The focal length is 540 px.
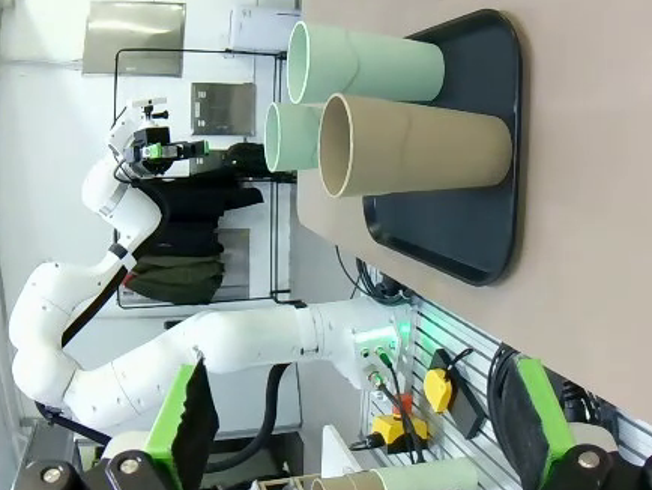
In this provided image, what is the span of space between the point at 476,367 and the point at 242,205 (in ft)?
11.565

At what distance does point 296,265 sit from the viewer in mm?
4451

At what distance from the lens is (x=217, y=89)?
414.2 centimetres

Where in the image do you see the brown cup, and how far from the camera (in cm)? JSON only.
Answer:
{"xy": [416, 143], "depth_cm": 42.2}

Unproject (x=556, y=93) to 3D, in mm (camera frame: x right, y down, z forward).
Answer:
(186, -121, 402)

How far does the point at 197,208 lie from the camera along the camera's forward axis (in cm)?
400.6

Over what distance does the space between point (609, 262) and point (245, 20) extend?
4.125m

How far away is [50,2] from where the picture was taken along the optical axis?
143.60 inches

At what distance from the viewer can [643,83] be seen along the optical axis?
1.032ft

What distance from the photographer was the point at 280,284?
15.050ft

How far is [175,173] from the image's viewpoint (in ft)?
13.561

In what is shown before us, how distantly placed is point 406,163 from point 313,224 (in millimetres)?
652

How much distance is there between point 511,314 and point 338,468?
892 mm

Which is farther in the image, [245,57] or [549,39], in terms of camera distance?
[245,57]

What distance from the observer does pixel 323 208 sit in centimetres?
99.7

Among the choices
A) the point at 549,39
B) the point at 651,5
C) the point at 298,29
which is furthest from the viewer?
the point at 298,29

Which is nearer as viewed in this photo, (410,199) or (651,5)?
(651,5)

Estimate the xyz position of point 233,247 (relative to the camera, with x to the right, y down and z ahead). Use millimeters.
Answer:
(-754, 22, 4408)
